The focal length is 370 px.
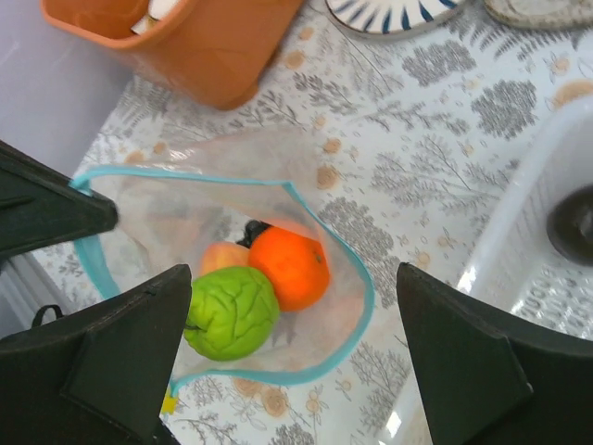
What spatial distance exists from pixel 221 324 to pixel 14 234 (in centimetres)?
13.0

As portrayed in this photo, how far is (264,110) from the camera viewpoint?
0.478 m

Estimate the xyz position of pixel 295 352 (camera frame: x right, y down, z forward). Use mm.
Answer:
(-2, 133, 385)

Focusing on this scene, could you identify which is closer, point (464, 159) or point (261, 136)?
point (464, 159)

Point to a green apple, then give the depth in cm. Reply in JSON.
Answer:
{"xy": [232, 311], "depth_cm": 25.1}

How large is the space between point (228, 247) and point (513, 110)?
1.000 feet

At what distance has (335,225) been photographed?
39.9cm

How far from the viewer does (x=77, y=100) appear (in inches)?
23.68

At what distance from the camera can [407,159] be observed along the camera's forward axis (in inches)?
15.09

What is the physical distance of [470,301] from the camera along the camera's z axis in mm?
102

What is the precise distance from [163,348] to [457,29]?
0.435 m

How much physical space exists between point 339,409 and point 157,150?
0.430 metres

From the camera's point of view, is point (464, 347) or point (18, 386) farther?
point (464, 347)

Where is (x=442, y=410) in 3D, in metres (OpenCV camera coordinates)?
(0.041, 0.052, 0.102)

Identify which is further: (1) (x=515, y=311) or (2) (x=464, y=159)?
(2) (x=464, y=159)

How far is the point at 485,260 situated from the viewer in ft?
0.779

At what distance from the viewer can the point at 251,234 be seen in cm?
34.8

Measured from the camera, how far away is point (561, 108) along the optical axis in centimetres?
24.1
